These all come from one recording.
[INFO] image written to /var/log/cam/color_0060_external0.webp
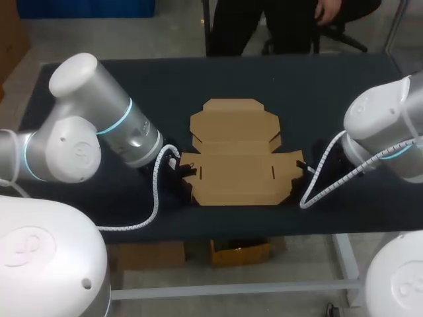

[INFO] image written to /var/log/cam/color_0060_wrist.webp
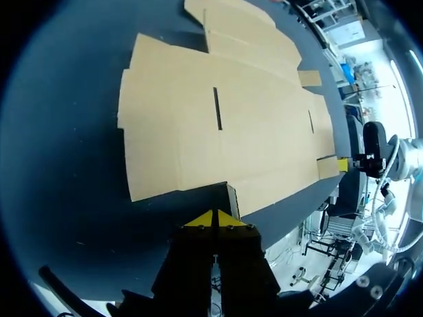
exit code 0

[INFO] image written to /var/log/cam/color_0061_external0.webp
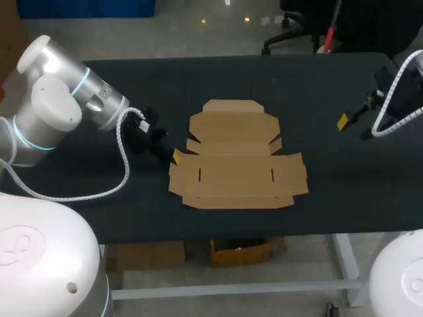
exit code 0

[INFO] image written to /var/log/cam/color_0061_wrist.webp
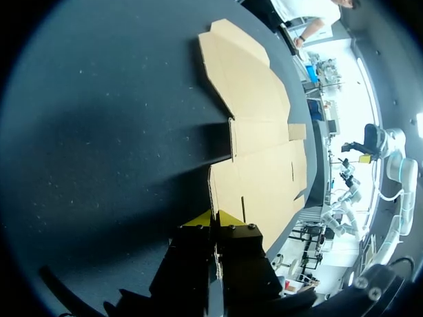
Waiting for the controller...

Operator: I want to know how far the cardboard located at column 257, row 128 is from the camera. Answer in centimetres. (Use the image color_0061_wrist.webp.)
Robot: About 18.4 cm.
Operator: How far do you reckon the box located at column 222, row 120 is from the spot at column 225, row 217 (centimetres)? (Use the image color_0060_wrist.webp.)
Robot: Approximately 8.5 cm.
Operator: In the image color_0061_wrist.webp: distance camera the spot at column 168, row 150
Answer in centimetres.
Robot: Approximately 10.9 cm.
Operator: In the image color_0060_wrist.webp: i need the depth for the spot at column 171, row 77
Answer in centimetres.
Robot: 11.3 cm.
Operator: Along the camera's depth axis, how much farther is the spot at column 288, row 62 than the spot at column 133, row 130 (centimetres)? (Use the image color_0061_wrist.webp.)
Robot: That's about 35.6 cm.
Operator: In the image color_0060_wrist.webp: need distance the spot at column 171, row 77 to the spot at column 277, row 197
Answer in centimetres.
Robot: 17.5 cm
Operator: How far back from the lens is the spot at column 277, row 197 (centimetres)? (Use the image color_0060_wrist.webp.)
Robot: The depth is 16.1 cm.
